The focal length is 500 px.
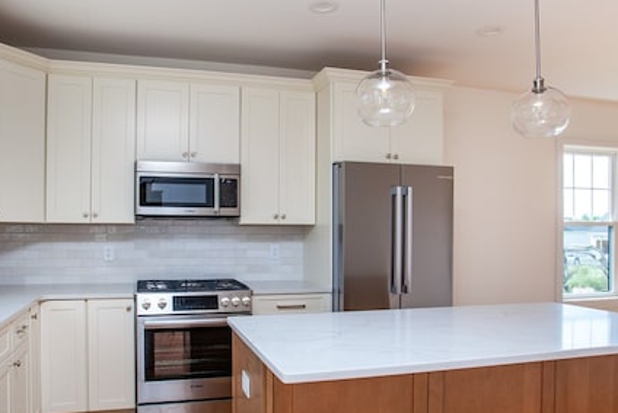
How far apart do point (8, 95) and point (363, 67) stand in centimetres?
261

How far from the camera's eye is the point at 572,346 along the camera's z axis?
77.2 inches

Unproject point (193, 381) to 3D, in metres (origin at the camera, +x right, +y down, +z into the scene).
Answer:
(-0.76, 1.15, 3.24)

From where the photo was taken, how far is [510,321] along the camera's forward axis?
245cm

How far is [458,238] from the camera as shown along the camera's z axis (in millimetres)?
4730

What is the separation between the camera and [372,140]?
3.78 metres

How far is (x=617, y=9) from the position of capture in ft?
10.4

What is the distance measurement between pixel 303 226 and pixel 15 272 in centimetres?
221

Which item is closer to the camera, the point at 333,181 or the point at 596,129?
the point at 333,181

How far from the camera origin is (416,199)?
3669 mm

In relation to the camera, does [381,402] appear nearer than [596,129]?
Yes

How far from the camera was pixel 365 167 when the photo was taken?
3.56 metres

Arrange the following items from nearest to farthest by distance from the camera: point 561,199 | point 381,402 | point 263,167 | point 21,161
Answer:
point 381,402, point 21,161, point 263,167, point 561,199

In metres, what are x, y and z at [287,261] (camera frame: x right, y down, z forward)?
(-0.18, 0.47, 4.19)

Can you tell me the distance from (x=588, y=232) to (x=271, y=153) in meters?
3.64

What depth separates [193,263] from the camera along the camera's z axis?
3.93 m

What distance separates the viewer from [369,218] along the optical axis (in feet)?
11.6

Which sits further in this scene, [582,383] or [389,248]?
[389,248]

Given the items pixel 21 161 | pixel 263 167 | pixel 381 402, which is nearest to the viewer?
pixel 381 402

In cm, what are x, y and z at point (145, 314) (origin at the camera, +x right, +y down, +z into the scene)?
(-105, 69, 315)

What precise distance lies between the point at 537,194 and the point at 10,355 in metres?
4.64

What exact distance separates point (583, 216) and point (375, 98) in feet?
13.7

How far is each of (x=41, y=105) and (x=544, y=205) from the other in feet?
14.8
